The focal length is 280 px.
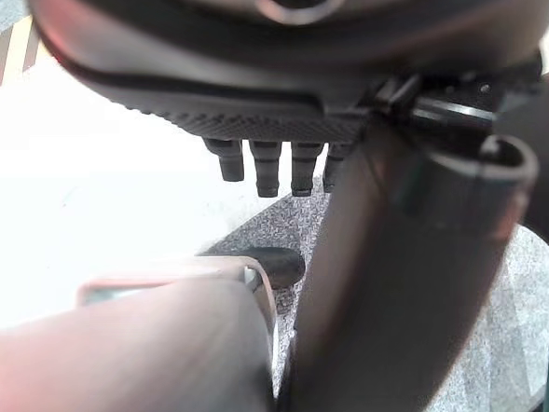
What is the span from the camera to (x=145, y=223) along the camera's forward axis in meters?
0.502

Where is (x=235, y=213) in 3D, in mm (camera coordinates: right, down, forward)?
(-70, 15, 510)

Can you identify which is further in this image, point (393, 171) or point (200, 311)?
point (200, 311)

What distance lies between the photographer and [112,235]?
49.8 centimetres

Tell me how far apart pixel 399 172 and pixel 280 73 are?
37mm

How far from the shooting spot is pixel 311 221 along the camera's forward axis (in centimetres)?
53.0

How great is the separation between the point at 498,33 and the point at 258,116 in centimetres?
5.5

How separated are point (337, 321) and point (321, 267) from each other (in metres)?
0.018

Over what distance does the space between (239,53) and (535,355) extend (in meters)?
0.801

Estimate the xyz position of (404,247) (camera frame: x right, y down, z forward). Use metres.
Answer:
(0.036, 0.011, 0.076)

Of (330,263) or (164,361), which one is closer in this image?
(330,263)

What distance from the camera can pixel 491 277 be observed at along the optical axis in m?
0.076

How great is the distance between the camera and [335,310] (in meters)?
0.089

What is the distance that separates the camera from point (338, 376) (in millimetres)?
94

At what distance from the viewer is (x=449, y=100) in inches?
2.51

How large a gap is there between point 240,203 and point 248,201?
0.014 meters

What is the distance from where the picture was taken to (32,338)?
90 mm

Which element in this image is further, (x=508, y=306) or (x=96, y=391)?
(x=508, y=306)

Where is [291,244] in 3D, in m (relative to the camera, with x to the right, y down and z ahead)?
(0.032, 0.073, 0.520)

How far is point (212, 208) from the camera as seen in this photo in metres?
0.508

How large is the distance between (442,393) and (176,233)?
0.571 m

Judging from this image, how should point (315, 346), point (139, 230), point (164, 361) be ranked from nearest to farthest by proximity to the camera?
point (315, 346) → point (164, 361) → point (139, 230)

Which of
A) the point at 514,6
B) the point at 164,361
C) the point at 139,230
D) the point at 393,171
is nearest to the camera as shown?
the point at 514,6
